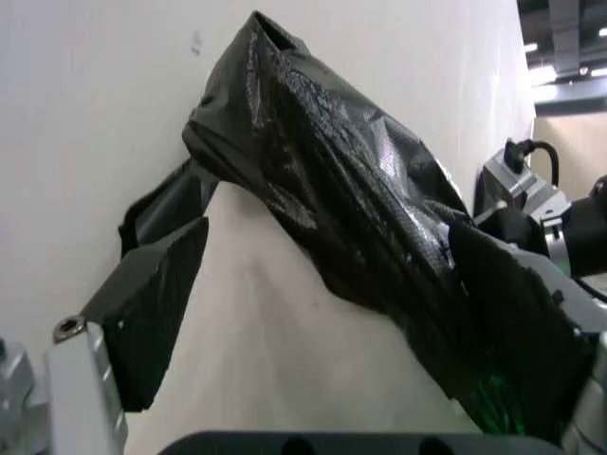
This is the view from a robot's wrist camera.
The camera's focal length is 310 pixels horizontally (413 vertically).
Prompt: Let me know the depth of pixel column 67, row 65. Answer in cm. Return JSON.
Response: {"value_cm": 36.5}

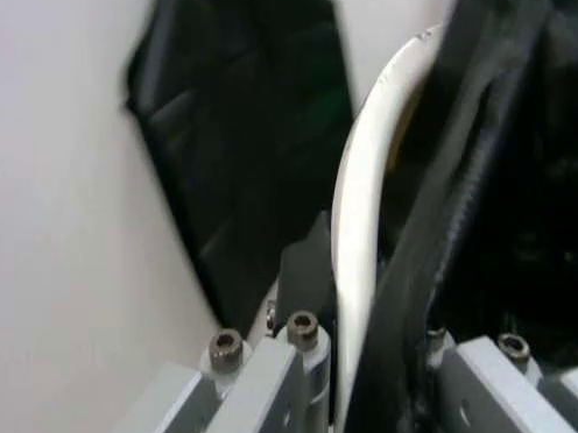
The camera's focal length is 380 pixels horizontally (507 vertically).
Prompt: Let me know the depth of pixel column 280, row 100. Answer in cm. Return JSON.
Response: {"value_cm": 48.8}

